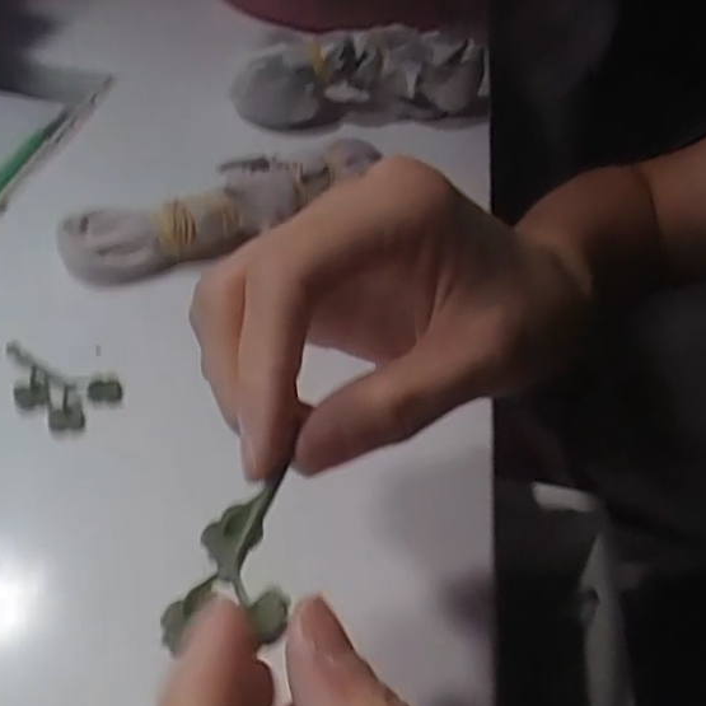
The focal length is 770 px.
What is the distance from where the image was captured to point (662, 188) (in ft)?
1.165

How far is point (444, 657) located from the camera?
0.252m

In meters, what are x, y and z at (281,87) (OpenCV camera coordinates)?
(-0.042, -0.155, 0.448)

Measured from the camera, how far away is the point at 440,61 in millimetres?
465

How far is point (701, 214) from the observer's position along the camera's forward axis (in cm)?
36.3

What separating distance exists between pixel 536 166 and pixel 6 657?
2.216ft

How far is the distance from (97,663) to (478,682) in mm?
479

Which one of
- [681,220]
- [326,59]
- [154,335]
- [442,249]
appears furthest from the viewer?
[154,335]

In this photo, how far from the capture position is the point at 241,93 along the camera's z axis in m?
0.447

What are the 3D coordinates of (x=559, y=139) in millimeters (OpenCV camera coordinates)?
(222, -231, 830)

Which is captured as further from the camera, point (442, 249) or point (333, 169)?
point (333, 169)

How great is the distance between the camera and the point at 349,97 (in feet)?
1.612

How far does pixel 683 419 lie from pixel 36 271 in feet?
1.250

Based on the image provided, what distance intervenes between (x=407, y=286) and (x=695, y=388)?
311mm

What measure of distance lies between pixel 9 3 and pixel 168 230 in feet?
1.024

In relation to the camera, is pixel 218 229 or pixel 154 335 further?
pixel 154 335

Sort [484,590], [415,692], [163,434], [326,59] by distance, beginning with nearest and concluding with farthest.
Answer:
[415,692] < [484,590] < [326,59] < [163,434]

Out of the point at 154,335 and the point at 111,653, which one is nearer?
the point at 154,335

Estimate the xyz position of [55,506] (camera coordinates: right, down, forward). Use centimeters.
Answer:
(-22.6, 11.7, 58.2)

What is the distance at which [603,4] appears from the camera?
800mm

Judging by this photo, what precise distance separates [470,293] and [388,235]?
2.6 centimetres

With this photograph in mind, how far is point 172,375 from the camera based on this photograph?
1.836 ft

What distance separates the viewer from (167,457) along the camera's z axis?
0.607 metres
